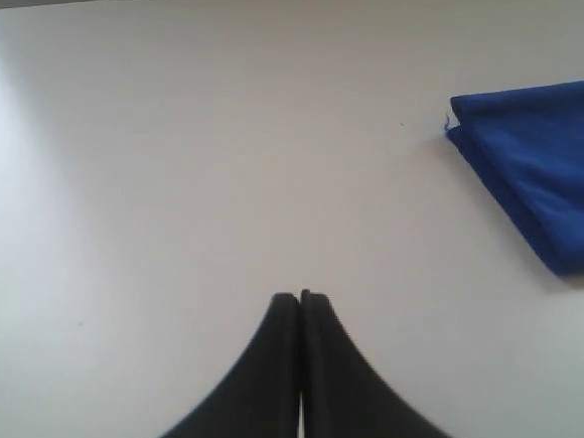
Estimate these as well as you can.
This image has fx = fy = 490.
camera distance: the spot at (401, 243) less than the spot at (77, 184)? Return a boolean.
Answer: True
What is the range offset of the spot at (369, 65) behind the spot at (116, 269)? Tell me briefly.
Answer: It's 180 mm farther away.
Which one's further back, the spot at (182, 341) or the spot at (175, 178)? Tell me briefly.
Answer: The spot at (175, 178), I'd say.
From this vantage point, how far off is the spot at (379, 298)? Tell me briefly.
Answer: It's about 262 mm away.
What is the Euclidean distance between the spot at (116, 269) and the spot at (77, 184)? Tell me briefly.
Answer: They're about 92 mm apart.
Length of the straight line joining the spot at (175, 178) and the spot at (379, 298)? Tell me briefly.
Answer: Somewhere around 166 mm.
